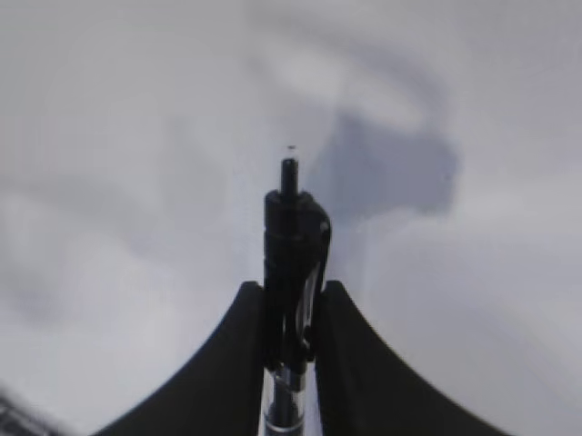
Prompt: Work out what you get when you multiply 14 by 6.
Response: Multiplying 14 by 6 gives 84.

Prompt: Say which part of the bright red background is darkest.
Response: The background isn't red; it's pale grey-white.

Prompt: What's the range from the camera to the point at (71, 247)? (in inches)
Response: ~6.0 inches

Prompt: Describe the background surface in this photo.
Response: A blurry, pale grey-white surface

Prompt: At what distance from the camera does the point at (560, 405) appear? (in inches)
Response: ~6.2 inches

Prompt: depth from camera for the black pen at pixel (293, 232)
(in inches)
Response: ~4.0 inches

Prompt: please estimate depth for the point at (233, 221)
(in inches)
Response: ~5.6 inches

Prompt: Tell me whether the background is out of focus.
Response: Yes, it's blurry.

